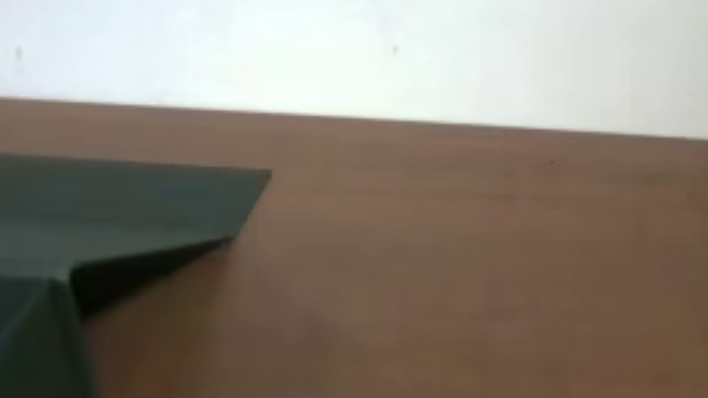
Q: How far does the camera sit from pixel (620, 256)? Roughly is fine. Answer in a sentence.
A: Along the camera's viewing axis, pixel (620, 256) is 465 mm out.
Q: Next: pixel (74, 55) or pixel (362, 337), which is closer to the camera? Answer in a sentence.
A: Measured from the camera, the closer of pixel (74, 55) and pixel (362, 337) is pixel (362, 337).
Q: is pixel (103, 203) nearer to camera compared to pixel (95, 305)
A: Nope.
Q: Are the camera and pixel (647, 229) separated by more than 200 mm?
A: Yep.
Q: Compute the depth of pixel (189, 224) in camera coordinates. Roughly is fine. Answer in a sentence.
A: The range from the camera to pixel (189, 224) is 510 mm.
